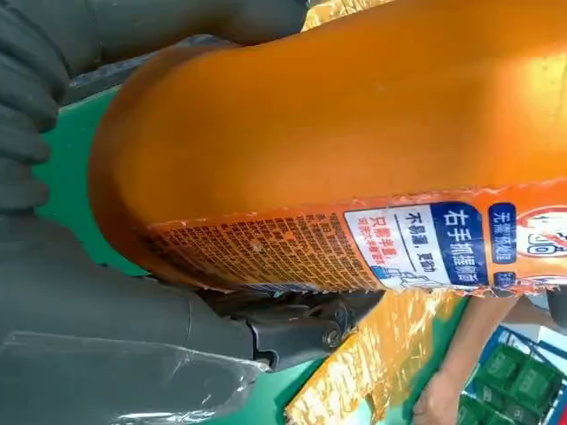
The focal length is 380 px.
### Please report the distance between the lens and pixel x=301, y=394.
437 millimeters, roughly.

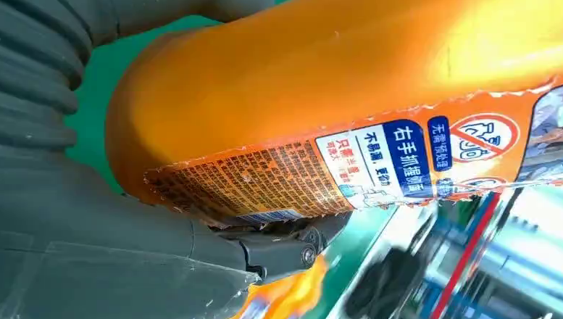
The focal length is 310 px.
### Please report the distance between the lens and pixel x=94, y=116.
239 millimeters, roughly.

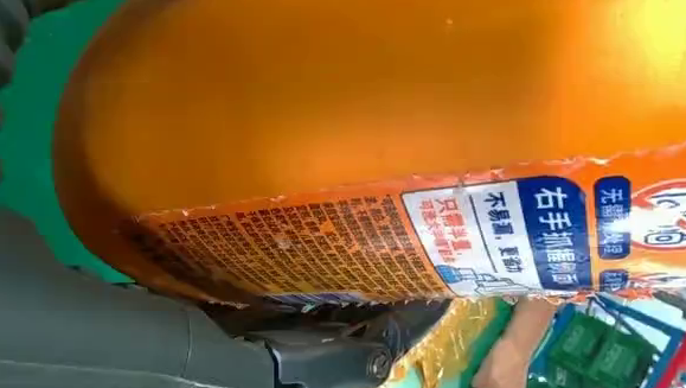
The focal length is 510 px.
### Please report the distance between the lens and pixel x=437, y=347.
627 millimeters, roughly.

